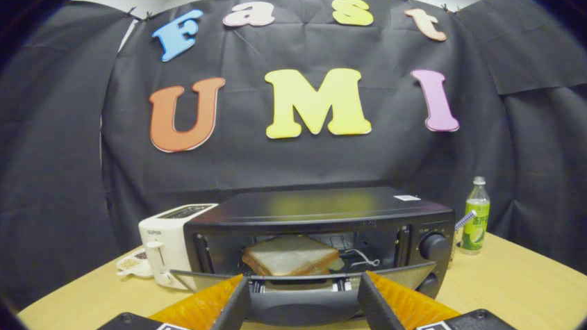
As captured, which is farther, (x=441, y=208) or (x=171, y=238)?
(x=171, y=238)

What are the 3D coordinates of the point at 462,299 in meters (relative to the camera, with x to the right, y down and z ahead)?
(0.274, 0.235, 0.225)

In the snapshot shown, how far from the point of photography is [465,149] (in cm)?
71.2

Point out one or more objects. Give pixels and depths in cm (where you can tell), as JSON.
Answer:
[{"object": "handle", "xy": [303, 282]}, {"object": "wooden table", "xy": [521, 298]}, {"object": "black toaster oven", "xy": [319, 215], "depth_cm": 24.7}, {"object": "white pop-up toaster", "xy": [166, 235], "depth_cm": 33.2}, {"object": "small dish", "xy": [131, 263], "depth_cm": 40.8}, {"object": "green bottle", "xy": [477, 218]}]

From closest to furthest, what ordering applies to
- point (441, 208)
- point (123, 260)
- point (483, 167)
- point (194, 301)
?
point (194, 301) → point (441, 208) → point (123, 260) → point (483, 167)

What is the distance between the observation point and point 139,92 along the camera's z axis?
30.62 inches

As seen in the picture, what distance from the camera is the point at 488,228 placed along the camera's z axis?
0.666 meters

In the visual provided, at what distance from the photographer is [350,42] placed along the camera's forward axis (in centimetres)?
82.5

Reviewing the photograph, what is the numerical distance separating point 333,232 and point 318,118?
59.6 centimetres

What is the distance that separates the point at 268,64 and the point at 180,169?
549mm

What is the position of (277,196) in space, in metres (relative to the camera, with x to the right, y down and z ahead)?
(-0.029, 0.064, 0.404)

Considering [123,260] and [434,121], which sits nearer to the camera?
[123,260]

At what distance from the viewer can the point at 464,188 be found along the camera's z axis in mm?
694

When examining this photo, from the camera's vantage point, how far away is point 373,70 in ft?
2.603

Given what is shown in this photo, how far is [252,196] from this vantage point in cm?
40.9

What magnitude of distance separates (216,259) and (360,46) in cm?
99.7

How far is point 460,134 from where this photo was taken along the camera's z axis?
718 mm

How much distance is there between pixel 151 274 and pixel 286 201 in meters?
0.367
